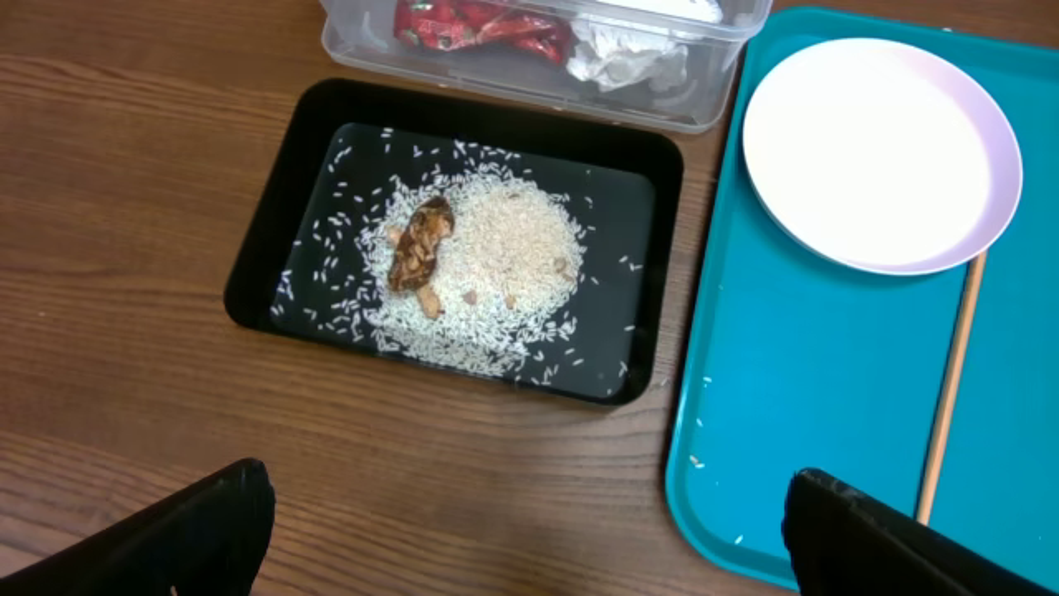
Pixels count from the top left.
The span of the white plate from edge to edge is 7.3 inches.
